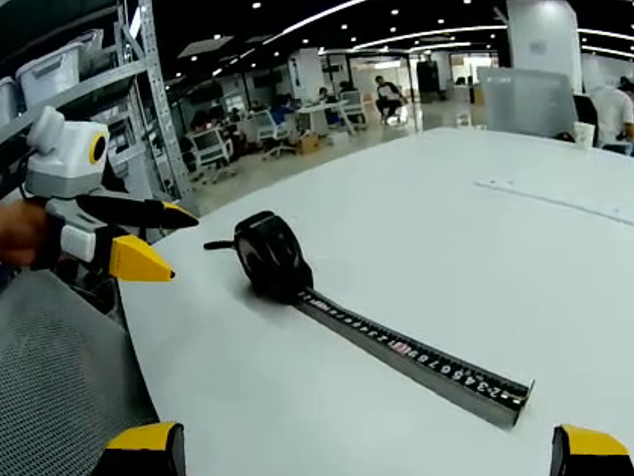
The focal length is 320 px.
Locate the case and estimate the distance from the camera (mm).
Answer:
(271, 253), 312 mm

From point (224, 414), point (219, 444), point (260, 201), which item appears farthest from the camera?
point (260, 201)

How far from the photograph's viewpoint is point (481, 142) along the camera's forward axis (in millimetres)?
821

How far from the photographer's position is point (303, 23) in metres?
4.51

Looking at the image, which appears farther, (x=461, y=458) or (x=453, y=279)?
(x=453, y=279)

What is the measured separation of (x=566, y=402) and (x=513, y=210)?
0.33 metres

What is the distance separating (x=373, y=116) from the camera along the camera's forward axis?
201.87 inches

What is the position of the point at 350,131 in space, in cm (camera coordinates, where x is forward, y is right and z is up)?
(503.4, 49.9, 174.0)

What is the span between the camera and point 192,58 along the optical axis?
4.79m

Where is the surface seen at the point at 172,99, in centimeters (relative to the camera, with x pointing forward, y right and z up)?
(505.1, -268.1, 251.8)

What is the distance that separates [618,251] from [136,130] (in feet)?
5.90

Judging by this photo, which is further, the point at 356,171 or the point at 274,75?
the point at 274,75

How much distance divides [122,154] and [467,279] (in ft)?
3.95

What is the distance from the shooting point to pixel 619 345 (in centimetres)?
16.6

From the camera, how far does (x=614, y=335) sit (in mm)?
176

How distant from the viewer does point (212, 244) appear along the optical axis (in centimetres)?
52.5

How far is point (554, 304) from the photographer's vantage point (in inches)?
9.11

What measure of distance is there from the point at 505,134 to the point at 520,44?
12.661 feet
